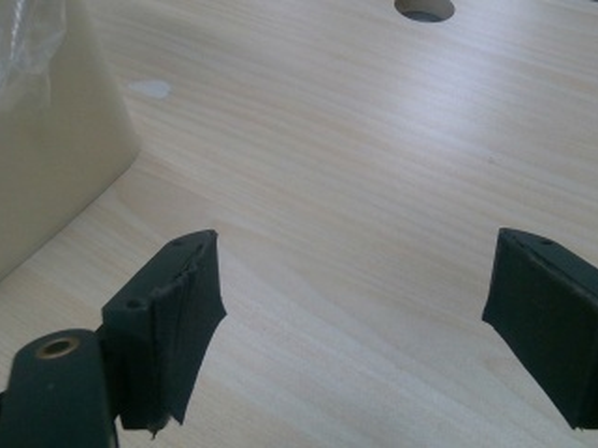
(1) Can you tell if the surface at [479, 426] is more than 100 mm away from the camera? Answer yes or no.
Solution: yes
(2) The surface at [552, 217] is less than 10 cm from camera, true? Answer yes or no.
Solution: no
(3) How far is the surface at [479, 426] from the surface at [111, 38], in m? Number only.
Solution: 0.340
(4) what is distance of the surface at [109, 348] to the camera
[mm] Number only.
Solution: 66
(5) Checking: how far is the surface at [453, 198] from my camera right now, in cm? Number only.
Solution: 22.3
